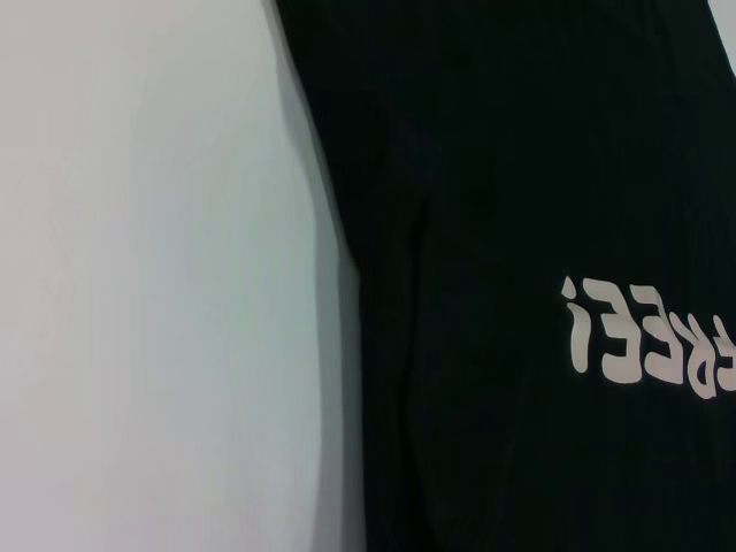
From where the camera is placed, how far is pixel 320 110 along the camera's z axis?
10.42 inches

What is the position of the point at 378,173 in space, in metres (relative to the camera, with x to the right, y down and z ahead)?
(0.007, -0.039, 0.255)

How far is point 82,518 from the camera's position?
167mm

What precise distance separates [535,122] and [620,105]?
0.10 metres

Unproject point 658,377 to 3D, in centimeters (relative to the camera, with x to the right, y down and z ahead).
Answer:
(14.6, 4.7, 34.6)

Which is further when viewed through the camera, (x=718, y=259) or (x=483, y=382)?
(x=718, y=259)

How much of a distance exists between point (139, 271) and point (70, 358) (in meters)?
0.03

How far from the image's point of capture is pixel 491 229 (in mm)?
294

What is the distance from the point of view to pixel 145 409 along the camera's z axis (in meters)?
0.18

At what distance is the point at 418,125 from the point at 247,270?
106 mm

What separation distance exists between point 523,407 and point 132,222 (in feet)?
0.52

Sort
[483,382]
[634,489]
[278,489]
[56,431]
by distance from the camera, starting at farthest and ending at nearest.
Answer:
[634,489], [483,382], [278,489], [56,431]

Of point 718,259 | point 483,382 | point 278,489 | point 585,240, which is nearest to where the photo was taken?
point 278,489

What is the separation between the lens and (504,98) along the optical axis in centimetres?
34.9

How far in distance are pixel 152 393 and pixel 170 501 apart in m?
0.03

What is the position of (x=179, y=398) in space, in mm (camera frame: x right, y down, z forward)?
(-49, 32, 192)

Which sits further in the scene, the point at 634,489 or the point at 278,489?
the point at 634,489

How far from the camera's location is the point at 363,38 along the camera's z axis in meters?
0.29

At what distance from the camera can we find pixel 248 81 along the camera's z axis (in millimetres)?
252

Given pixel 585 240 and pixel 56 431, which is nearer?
pixel 56 431

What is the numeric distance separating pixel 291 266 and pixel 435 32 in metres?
0.16

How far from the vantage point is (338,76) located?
0.885 feet

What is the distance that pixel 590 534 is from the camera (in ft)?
0.89
